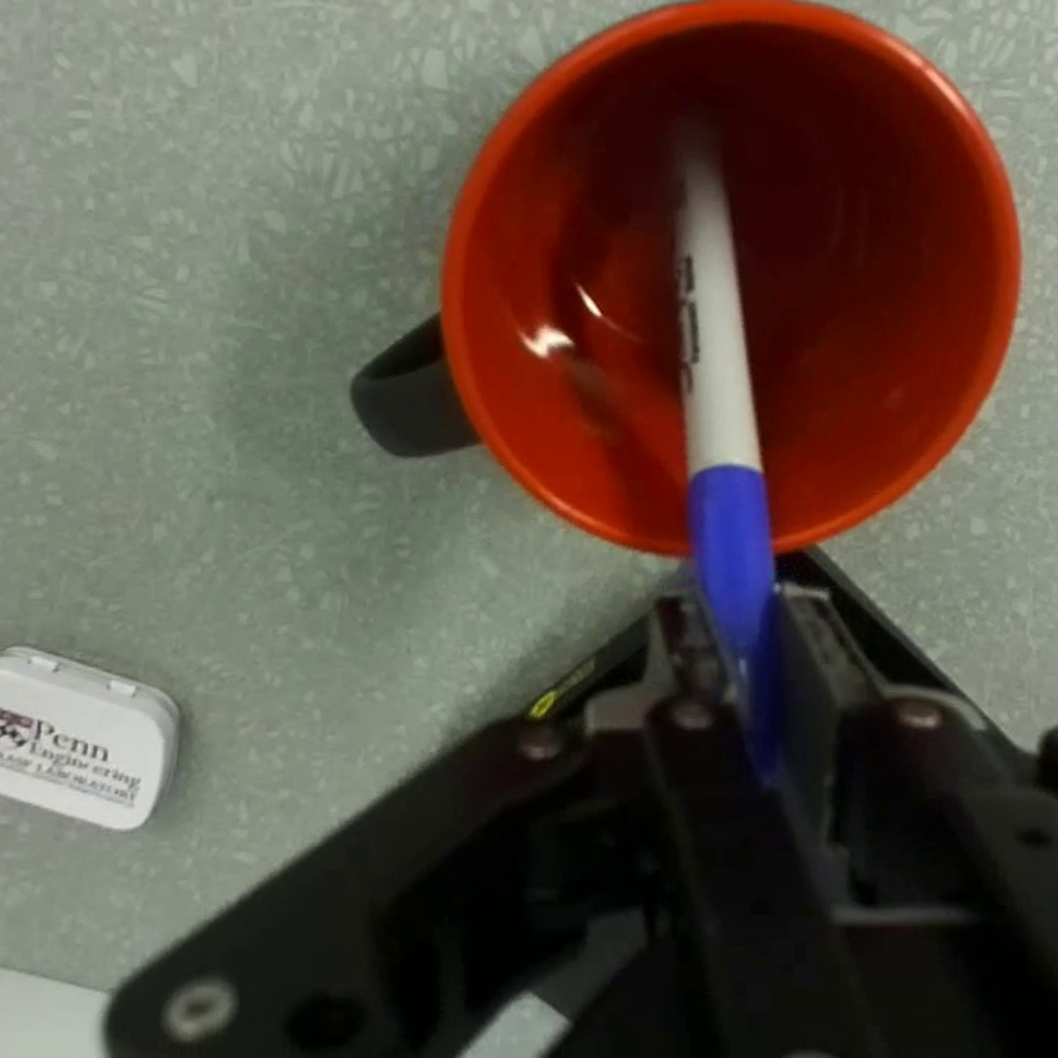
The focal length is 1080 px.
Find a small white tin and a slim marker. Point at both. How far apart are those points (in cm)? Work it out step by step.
Small white tin: at (72, 736), depth: about 31.4 cm
Slim marker: at (720, 353), depth: about 18.9 cm
Difference in the image plane: about 19.1 cm
Depth difference = 31.4 - 18.9 = 12.5 cm
Straight-line distance = sqrt(difference in the image plane^2 + depth difference^2) = sqrt(19.1^2 + 12.5^2) = 22.8 cm
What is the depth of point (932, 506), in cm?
27.2
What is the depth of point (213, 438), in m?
0.281
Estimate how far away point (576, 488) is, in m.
0.190
